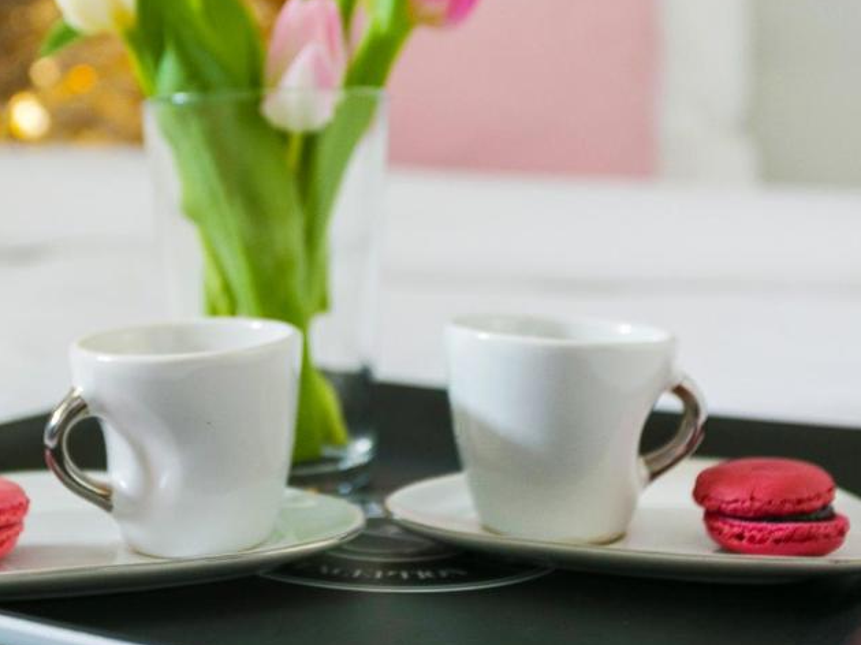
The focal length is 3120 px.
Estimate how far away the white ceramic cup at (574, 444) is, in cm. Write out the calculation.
Edge pixels: (451, 420), (706, 420)
Real size ~ 7.3 cm
Apparent size = 706 - 451 = 255 px
Depth = focal length * real size / apparent size = 3120 * 7.3 / 255 = 89.3 cm
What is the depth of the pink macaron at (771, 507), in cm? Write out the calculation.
Edge pixels: (702, 519), (847, 519)
Real size ~ 4.0 cm
Apparent size = 847 - 702 = 145 px
Depth = focal length * real size / apparent size = 3120 * 4.0 / 145 = 86.1 cm
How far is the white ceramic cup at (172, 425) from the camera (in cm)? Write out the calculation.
Edge pixels: (43, 434), (295, 434)
Real size ~ 7.1 cm
Apparent size = 295 - 43 = 252 px
Depth = focal length * real size / apparent size = 3120 * 7.1 / 252 = 87.9 cm
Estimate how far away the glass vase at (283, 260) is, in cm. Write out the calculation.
Edge pixels: (296, 90), (311, 477)
Real size ~ 12.7 cm
Apparent size = sqrt((311 - 296)**2 + (477 - 90)**2) = 387 px
Depth = focal length * real size / apparent size = 3120 * 12.7 / 387 = 102.4 cm
